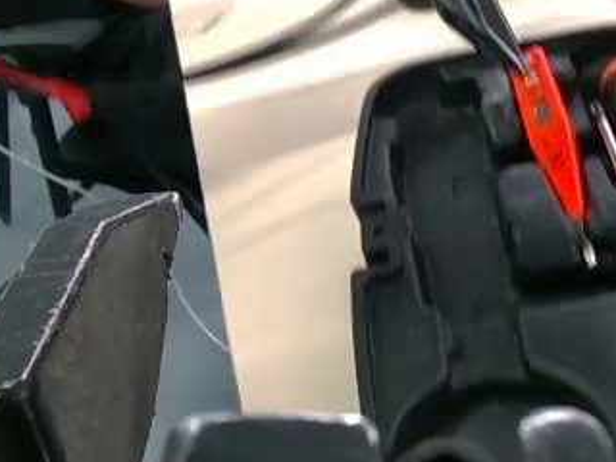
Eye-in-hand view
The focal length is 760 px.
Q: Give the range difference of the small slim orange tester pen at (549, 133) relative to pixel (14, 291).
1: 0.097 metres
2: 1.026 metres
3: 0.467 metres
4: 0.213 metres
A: 4
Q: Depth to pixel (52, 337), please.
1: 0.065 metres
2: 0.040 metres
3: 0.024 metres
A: 1
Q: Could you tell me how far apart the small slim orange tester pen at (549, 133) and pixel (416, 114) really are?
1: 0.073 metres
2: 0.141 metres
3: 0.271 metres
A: 1
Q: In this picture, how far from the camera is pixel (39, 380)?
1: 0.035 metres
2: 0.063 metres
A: 2
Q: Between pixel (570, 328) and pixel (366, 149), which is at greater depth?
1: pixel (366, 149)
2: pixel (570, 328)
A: 1
